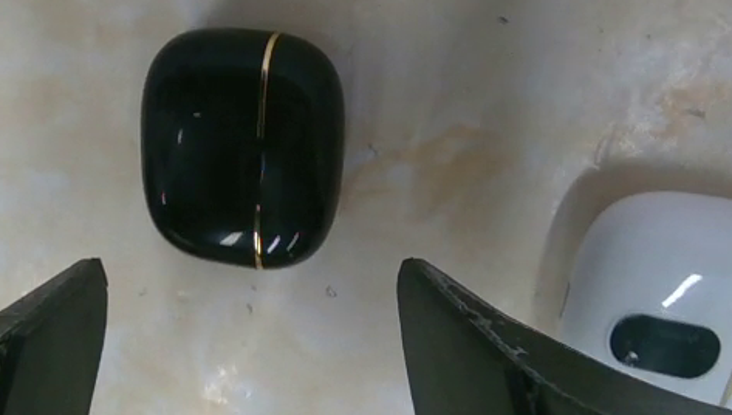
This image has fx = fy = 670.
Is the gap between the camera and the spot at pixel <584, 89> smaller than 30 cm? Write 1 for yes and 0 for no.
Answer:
1
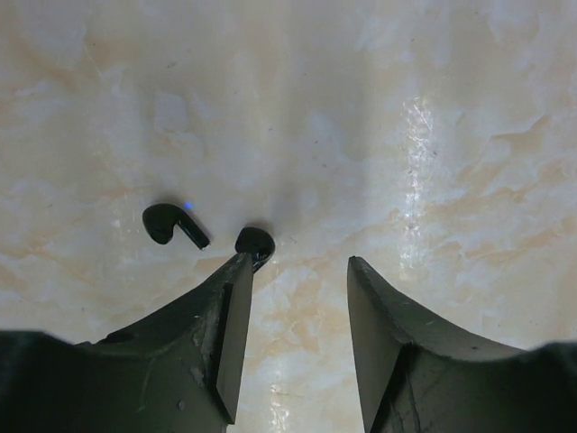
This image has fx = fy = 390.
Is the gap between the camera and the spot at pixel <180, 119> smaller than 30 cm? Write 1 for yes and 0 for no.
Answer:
1
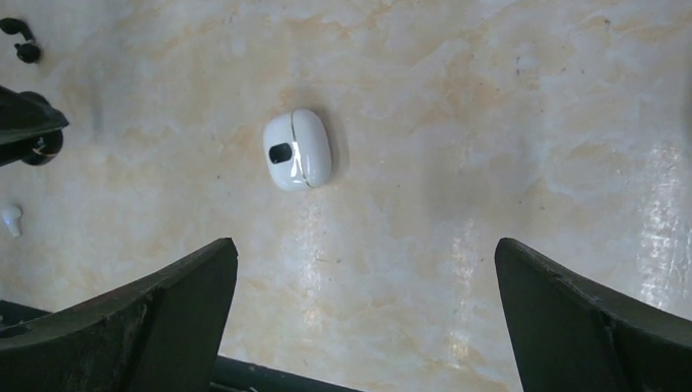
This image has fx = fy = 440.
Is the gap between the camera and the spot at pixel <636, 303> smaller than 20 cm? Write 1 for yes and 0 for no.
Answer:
1
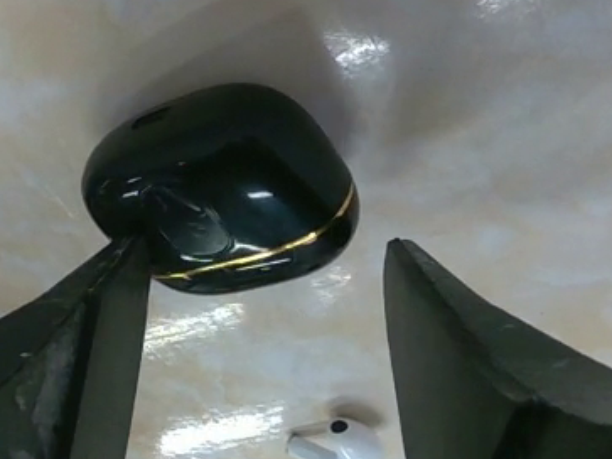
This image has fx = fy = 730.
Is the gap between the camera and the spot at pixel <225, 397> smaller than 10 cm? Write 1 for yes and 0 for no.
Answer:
0
